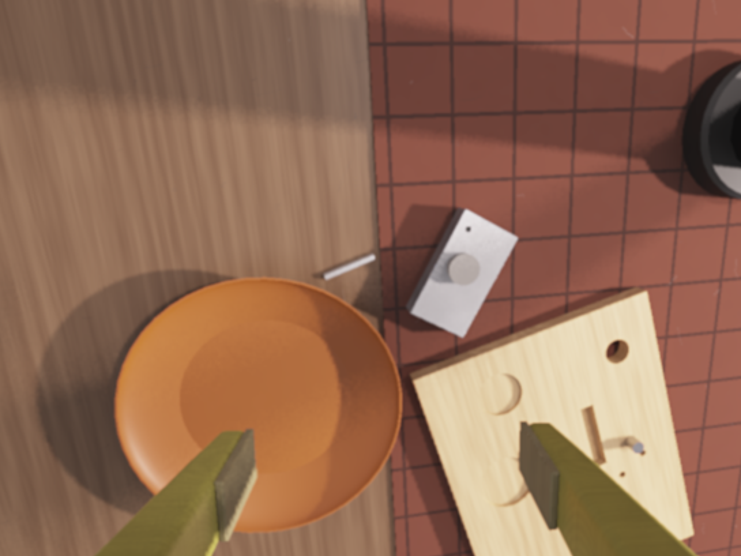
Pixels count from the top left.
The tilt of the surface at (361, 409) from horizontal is 22°.
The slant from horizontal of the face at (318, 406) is 0°.
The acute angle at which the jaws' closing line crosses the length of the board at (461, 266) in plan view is 62°.
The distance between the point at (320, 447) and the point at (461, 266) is 6 inches.
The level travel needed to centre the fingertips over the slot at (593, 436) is 8 inches.
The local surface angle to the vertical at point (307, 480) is 67°.
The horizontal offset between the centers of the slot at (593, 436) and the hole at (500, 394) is 3 inches.
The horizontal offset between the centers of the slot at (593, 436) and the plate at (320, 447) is 9 inches.
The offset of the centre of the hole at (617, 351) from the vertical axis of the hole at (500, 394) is 3 inches.
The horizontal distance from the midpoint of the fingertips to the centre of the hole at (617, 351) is 8 inches.
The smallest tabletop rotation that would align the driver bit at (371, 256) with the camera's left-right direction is 22°.
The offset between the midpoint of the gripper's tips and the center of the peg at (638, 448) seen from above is 9 inches.
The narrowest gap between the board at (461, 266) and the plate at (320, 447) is 1 inch.
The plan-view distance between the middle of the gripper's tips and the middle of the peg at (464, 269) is 3 inches.
